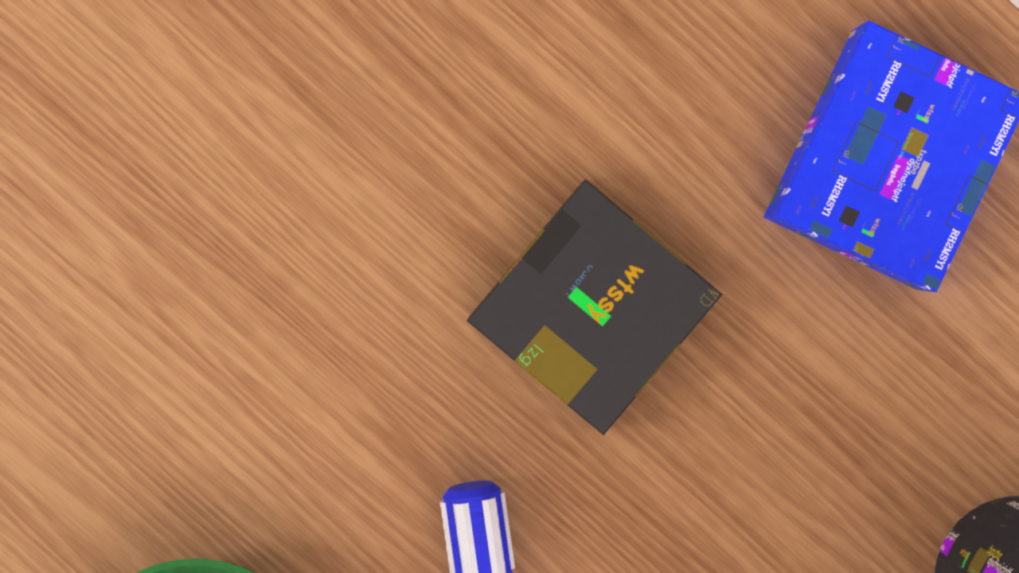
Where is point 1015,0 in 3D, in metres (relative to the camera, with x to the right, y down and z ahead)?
(0.478, -0.271, 1.244)

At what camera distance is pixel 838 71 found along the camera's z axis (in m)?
0.567

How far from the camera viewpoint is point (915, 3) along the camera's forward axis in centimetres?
58.2

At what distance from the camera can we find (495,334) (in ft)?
1.838

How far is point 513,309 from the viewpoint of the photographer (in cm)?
56.0

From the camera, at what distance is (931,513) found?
1.933 ft

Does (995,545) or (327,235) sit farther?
(327,235)

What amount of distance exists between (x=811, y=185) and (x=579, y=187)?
0.098 meters

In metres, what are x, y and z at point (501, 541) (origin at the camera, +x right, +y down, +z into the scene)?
(-0.004, 0.110, 0.567)

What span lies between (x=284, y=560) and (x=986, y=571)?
0.300 meters

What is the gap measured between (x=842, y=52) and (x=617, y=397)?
182 mm

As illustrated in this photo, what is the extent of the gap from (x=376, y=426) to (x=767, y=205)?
0.200 meters

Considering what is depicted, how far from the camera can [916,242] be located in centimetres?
55.7

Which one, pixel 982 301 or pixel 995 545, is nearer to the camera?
pixel 995 545

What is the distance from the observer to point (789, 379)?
58.7 centimetres

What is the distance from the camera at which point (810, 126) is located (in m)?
0.574

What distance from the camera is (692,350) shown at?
23.10 inches

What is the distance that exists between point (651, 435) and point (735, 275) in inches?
3.17

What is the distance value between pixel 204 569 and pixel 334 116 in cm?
20.5

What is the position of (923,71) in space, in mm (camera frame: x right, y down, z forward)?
(174, -91, 554)
